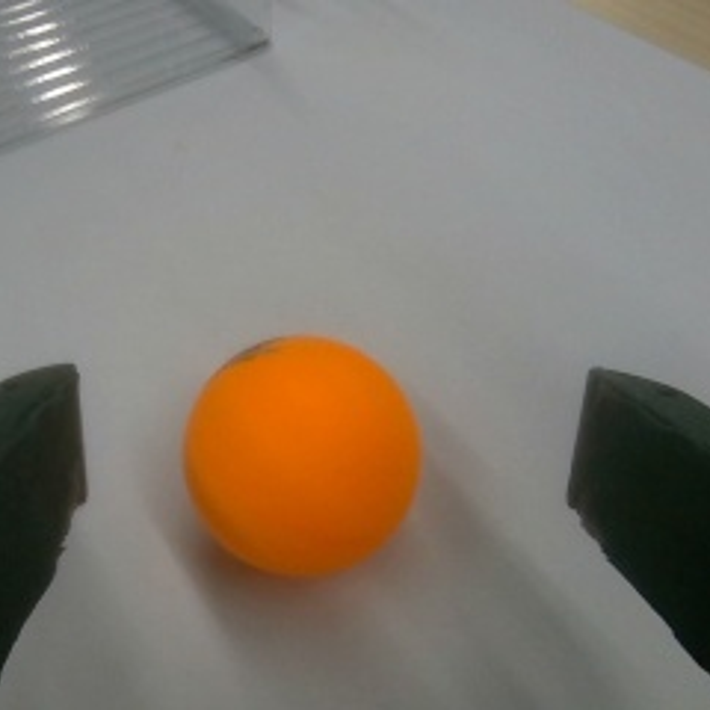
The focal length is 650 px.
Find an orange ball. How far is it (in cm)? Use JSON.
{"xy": [303, 454], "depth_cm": 9.8}
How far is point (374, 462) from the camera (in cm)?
9.9
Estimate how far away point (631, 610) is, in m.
0.12
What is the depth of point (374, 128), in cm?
20.1
